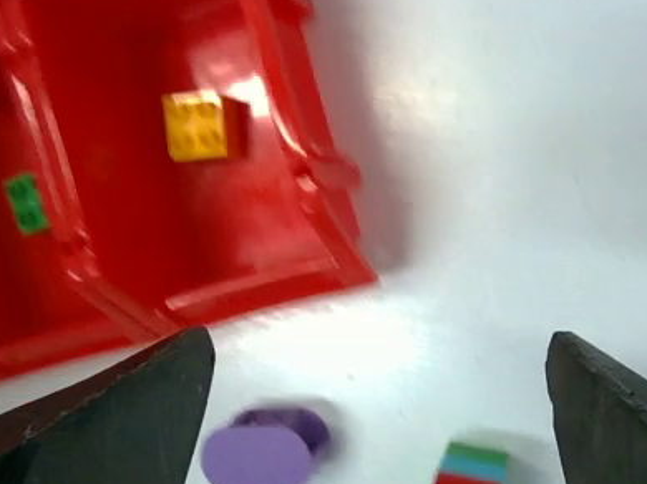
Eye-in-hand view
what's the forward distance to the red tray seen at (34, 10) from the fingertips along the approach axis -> 19.2 centimeters.
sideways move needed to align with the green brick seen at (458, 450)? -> Right by 3.5 centimeters.
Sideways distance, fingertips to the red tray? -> Left by 16.2 centimeters.
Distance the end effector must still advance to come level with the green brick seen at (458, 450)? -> 6.1 centimeters.
